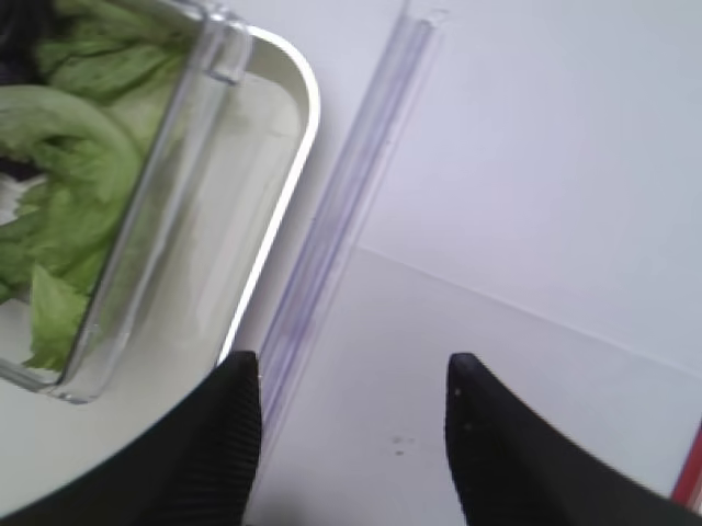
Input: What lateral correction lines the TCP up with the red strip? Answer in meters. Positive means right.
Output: 0.127
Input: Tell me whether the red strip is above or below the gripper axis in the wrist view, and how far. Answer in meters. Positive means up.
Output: -0.090
